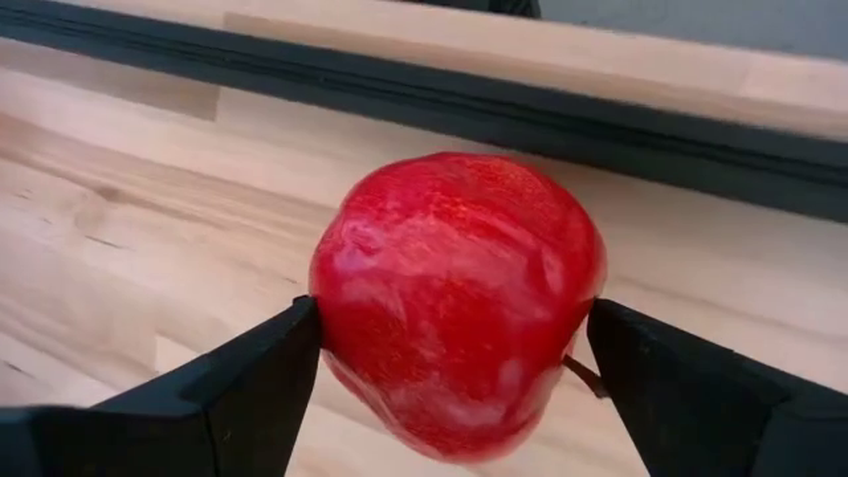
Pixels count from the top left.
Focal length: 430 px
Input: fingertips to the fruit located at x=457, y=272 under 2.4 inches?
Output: yes
